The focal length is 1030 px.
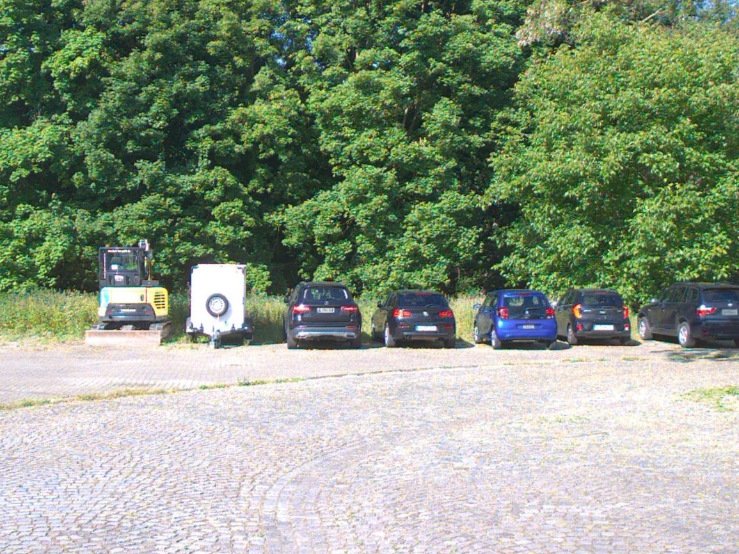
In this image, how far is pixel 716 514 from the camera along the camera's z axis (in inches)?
267

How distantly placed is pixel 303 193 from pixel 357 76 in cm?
506

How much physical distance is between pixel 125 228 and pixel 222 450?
89.8ft

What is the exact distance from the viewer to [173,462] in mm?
9088

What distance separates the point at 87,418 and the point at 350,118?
92.4 ft

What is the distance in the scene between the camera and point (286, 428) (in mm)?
11390

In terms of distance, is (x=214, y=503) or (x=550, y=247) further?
(x=550, y=247)

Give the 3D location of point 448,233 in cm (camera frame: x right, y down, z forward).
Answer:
(293, -153, 3881)

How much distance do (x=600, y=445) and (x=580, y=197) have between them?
90.8ft

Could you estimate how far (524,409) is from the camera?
44.7ft

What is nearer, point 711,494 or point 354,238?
point 711,494

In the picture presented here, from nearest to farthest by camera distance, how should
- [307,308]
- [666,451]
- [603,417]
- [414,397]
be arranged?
[666,451] < [603,417] < [414,397] < [307,308]

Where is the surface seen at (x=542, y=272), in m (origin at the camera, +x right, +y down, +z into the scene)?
(6.50, -0.16, 39.41)

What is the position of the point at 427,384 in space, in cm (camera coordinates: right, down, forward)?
(94, 165, 1679)

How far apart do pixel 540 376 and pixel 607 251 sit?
780 inches

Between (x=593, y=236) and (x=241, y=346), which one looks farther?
(x=593, y=236)

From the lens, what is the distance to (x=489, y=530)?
6667 mm

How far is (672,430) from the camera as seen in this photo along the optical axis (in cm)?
1108

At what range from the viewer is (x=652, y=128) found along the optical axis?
34.5m

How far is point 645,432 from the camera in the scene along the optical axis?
35.8 ft

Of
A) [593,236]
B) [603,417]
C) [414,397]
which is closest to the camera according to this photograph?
[603,417]

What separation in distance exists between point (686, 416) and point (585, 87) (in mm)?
24140

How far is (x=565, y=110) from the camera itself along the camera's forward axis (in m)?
37.1
